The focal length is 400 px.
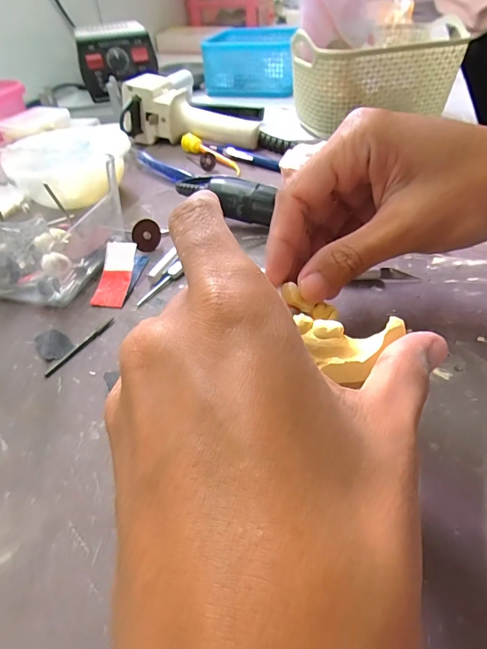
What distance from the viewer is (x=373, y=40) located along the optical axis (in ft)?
1.49

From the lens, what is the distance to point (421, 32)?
47.2 centimetres

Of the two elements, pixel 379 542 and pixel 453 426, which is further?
pixel 453 426

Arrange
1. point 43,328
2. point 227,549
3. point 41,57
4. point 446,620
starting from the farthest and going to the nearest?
point 41,57
point 43,328
point 446,620
point 227,549

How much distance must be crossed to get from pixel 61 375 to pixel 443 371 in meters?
0.19

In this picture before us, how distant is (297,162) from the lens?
326 millimetres

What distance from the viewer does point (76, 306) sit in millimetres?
250

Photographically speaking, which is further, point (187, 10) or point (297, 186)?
point (187, 10)

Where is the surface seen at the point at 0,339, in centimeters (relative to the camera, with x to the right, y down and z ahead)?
(-14.0, 0.9, 23.2)

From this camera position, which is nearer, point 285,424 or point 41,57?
point 285,424

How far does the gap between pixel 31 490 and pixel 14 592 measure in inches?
1.44

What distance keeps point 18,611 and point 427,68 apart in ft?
1.65

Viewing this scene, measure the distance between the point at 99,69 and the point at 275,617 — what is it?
0.65 m

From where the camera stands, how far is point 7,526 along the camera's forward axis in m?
0.15

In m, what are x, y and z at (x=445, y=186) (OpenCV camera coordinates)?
(0.084, -0.058, 0.169)

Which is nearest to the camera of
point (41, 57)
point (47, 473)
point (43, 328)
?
point (47, 473)

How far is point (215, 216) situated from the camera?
123 millimetres

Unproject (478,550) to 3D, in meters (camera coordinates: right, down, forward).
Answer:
(0.083, 0.079, 0.142)

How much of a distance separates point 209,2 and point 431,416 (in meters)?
1.11

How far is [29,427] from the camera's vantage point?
18.8 cm

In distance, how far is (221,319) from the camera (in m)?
0.09

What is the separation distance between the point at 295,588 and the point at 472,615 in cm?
10.3

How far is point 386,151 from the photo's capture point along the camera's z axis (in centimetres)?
17.5
